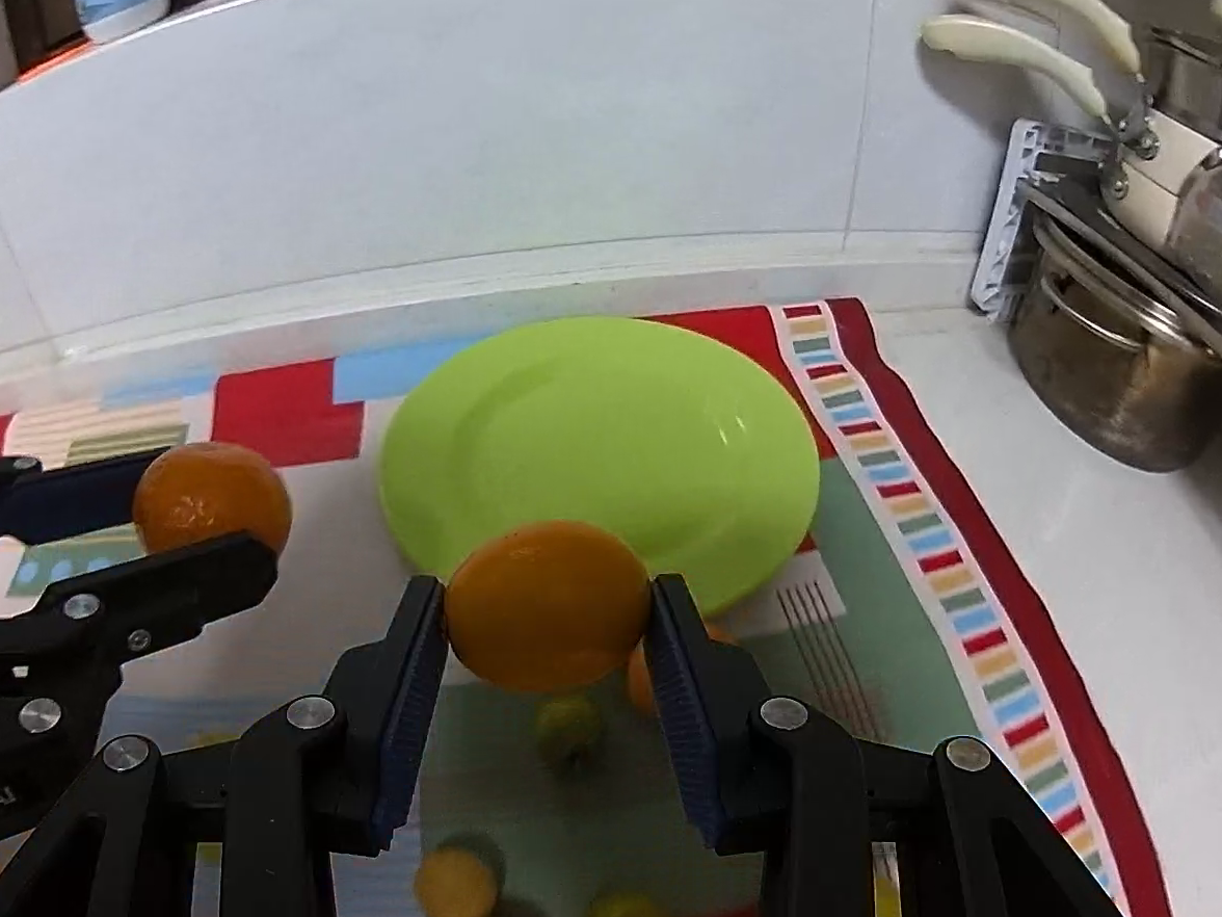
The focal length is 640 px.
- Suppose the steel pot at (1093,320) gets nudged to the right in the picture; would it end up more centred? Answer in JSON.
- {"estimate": "no"}
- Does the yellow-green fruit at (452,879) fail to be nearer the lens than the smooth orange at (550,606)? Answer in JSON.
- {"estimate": "yes"}
